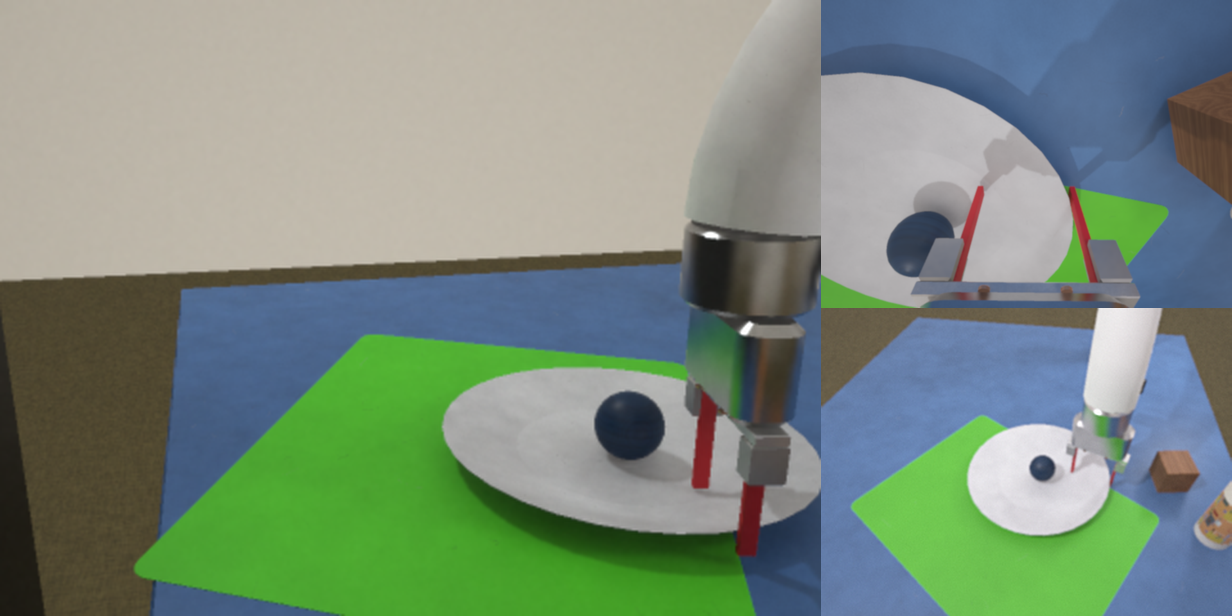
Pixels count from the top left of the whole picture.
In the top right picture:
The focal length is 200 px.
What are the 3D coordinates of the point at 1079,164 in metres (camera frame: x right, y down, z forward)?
(0.040, 0.008, 0.148)

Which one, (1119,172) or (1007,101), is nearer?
(1007,101)

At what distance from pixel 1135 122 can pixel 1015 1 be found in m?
0.102

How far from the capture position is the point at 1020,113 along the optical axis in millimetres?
130

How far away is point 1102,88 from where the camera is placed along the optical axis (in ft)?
0.398

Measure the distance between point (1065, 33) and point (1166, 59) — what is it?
0.060 meters

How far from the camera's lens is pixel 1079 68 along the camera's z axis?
11.6 cm

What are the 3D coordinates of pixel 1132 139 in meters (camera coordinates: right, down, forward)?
(0.074, -0.010, 0.138)

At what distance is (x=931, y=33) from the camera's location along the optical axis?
0.108 meters

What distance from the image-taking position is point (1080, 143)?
5.49 inches

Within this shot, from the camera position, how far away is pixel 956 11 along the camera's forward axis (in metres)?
0.103

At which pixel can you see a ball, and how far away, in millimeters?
(916,241), 131 millimeters

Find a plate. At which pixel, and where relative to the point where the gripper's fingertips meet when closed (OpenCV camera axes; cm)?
(934,167), offset (-6.8, -1.8, -0.7)

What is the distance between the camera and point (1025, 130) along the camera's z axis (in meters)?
0.135

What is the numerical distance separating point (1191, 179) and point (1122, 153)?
64 millimetres

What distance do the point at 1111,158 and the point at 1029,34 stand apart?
100mm

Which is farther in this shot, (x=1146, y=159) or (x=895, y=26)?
(x=1146, y=159)

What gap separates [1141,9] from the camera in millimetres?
102
